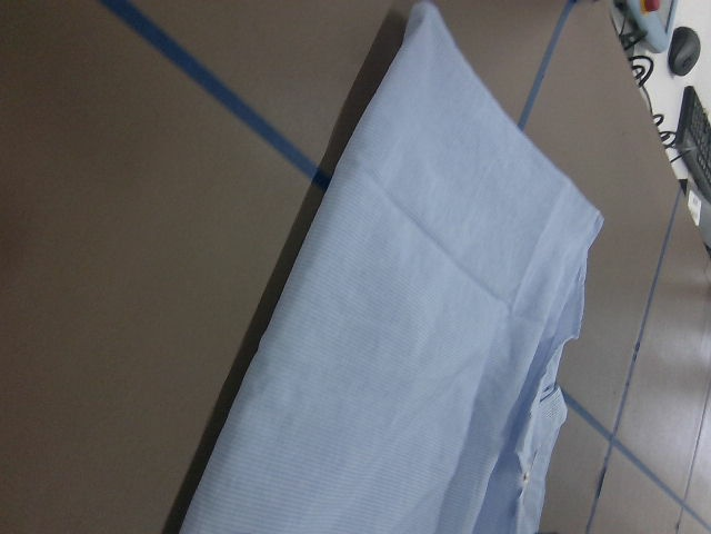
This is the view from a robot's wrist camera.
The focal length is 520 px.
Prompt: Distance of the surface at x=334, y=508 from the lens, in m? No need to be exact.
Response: 0.32

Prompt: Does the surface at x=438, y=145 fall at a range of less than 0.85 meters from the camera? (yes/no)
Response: yes

